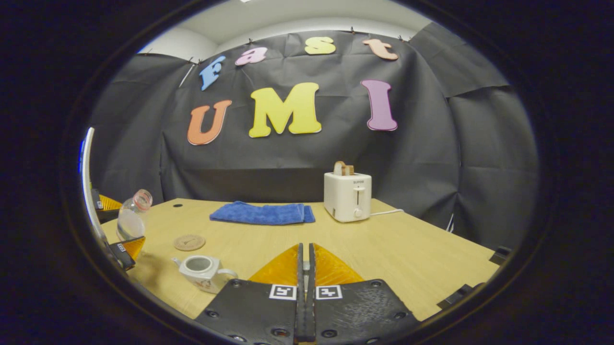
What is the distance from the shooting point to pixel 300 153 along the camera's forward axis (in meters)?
0.724

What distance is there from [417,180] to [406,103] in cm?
45.4

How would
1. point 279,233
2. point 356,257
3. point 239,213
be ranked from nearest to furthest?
point 356,257, point 279,233, point 239,213

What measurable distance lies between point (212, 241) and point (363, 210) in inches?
18.34

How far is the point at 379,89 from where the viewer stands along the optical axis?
58.8 centimetres

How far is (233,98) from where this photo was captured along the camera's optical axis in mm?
729

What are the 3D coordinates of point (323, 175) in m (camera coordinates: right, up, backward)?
(0.088, 0.065, -0.729)

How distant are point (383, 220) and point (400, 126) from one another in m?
0.519

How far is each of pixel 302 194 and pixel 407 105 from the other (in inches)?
29.68

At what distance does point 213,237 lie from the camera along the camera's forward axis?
0.370 meters

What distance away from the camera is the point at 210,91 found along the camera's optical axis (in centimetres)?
73.3

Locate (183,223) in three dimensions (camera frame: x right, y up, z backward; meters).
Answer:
(-0.443, -0.149, -0.440)

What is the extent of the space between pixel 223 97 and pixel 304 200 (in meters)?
0.857

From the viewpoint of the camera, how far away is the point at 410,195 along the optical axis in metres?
0.660

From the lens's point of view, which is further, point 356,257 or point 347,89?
point 347,89

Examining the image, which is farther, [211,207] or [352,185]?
[211,207]

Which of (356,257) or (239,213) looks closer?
(356,257)

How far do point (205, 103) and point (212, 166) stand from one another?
50.5cm

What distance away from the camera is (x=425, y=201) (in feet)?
2.054

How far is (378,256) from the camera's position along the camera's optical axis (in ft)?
0.905

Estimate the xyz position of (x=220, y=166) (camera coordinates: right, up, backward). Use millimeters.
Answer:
(-468, 129, -787)

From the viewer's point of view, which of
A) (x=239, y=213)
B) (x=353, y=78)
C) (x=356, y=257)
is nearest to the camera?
(x=356, y=257)

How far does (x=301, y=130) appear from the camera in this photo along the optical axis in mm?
705
